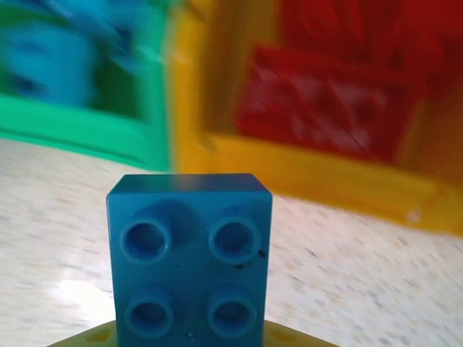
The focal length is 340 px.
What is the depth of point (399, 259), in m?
0.17
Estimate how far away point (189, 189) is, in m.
0.07
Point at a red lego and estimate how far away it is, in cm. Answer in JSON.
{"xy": [318, 102], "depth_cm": 13.4}
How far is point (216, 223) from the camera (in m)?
0.06
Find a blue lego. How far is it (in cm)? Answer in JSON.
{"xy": [190, 235], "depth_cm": 6.5}
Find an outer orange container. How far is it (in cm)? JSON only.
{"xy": [418, 193], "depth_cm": 13.2}
